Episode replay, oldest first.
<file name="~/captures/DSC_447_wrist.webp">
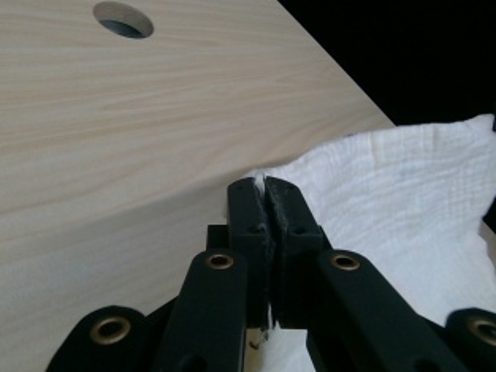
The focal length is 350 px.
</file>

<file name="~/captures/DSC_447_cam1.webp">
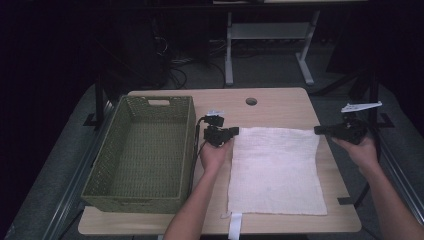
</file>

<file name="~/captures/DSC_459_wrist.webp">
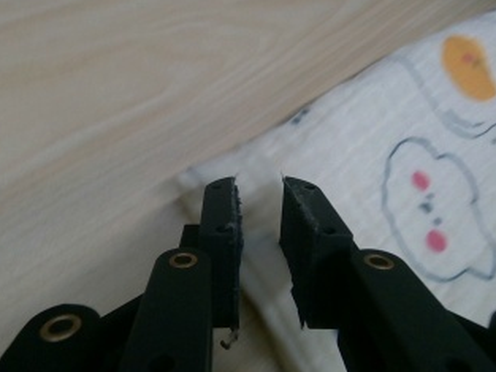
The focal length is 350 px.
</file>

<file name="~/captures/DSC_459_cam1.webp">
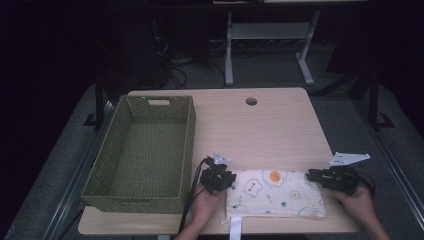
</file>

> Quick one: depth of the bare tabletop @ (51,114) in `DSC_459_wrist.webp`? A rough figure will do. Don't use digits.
Five inches
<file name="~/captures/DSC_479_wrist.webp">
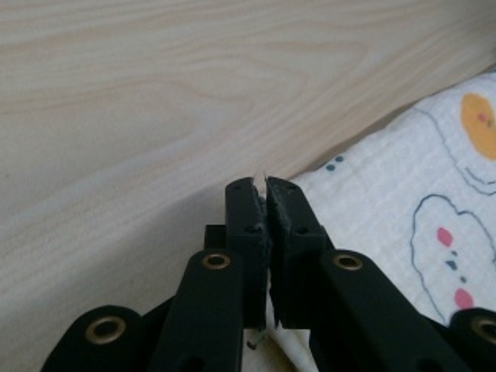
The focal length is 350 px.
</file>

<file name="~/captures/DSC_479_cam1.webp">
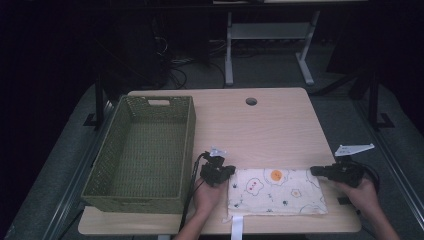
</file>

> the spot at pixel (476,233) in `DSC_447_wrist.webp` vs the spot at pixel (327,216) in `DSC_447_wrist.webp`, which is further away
The spot at pixel (476,233) in `DSC_447_wrist.webp`
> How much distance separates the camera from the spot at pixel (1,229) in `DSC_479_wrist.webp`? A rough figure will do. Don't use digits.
Four inches
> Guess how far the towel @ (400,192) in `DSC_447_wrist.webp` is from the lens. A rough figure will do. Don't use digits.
Nine inches
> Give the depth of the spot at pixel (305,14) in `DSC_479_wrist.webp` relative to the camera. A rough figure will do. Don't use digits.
Eight inches
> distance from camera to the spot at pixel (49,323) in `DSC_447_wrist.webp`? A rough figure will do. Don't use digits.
Five inches
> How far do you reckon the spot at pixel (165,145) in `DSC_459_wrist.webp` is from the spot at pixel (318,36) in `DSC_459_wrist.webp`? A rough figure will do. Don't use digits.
Four inches
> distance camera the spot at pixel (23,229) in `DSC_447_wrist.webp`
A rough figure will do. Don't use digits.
Six inches
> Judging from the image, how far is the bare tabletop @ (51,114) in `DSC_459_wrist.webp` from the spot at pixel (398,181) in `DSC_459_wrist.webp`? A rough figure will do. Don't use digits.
Five inches
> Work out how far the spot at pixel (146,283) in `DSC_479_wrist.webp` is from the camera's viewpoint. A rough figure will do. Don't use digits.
Four inches
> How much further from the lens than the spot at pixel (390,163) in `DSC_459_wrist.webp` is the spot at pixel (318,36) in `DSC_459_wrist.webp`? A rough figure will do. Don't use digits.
Two inches
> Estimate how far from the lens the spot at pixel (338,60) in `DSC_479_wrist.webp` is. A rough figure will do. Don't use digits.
Seven inches
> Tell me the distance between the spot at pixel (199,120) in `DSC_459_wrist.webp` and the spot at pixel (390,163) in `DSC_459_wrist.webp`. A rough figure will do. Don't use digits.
Three inches
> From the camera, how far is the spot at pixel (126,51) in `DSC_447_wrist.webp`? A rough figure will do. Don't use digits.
Ten inches
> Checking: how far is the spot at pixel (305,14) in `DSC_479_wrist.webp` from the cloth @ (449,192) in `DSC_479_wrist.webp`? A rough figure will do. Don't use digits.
Five inches
